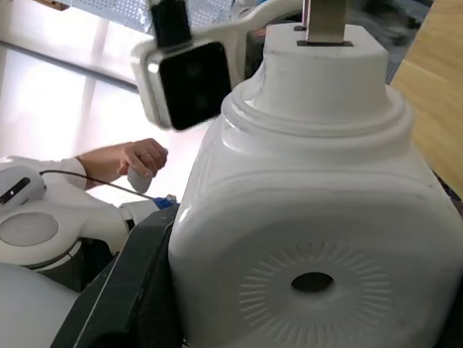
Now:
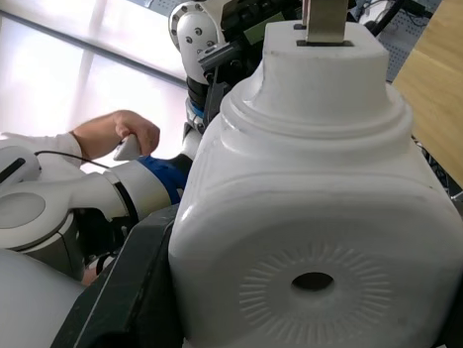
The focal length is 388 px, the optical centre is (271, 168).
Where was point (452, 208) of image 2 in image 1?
on the gripper
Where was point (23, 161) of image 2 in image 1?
[28, 180]
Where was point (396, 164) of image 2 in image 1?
on the gripper
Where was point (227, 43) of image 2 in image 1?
moved
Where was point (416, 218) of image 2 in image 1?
on the gripper
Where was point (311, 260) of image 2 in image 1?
on the gripper
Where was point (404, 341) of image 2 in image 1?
on the gripper
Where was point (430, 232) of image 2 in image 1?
on the gripper
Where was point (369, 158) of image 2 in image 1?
moved
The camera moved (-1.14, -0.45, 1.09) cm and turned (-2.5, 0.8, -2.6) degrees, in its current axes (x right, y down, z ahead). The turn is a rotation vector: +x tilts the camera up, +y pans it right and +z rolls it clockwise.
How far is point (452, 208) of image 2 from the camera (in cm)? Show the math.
Match in image 1: it moves with the camera, so can't triangulate
Depth ~ 6.8 cm
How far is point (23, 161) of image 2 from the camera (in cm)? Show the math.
Match in image 1: (28, 180)
Lens distortion: too large to triangulate
Depth ~ 34.0 cm
